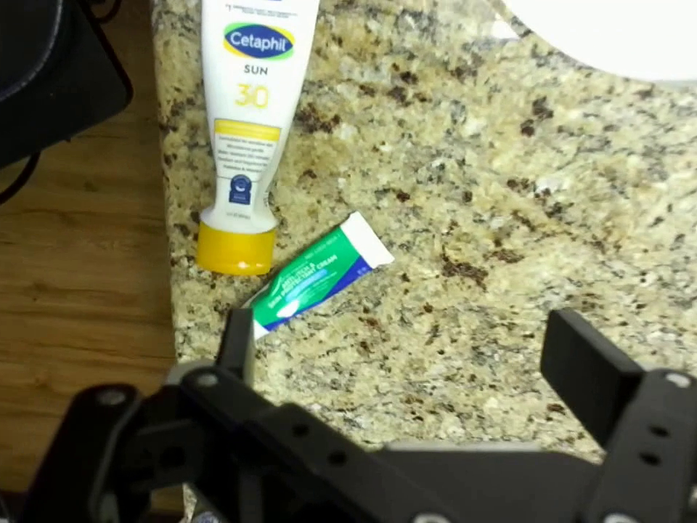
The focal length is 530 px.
**Question:** How far is the smaller green tube at (313, 280) beyond the larger tube at (255, 109) as seen from the camera in centimeters? Tell me briefly.
**Answer:** Estimated 5.5 cm.

**Question:** So is the point at (513, 343) further from the camera than 20 cm, would you say? Reply YES or NO.
**Answer:** YES

**Question:** Looking at this photo, is the point at (316, 91) farther from the camera than the point at (660, 355)? Reply YES or NO.
**Answer:** NO

